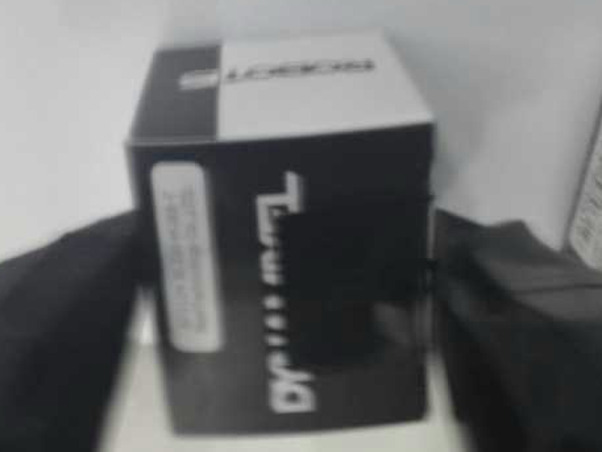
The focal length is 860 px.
Estimate the camera's range to the surface at (586, 228). I need it in cm.
Answer:
19 cm.
Say the depth of the surface at (448, 207). I need it in cm.
Answer:
20 cm.
Please tell me the depth of the surface at (517, 17) as seen from the camera. I need it in cm.
Answer:
18 cm.
I'd like the distance from the camera to the surface at (565, 170). I need it in cm.
Answer:
19 cm.
i need the depth for the surface at (535, 136)
I need it in cm.
Answer:
19 cm.
